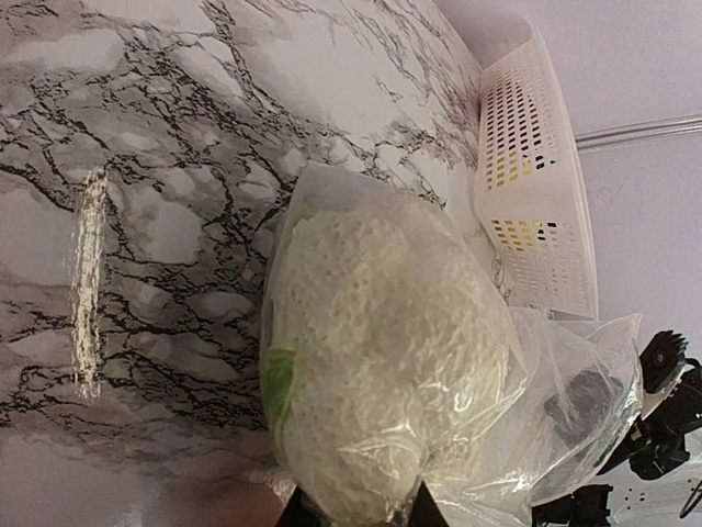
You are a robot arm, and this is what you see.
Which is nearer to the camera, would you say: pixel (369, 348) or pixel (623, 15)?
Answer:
Pixel (369, 348) is nearer the lens.
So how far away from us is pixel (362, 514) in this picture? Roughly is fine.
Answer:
6 centimeters or so.
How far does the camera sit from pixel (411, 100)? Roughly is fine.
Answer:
About 27 centimeters from the camera.
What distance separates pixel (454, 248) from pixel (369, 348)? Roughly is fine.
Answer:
Just about 4 centimeters.
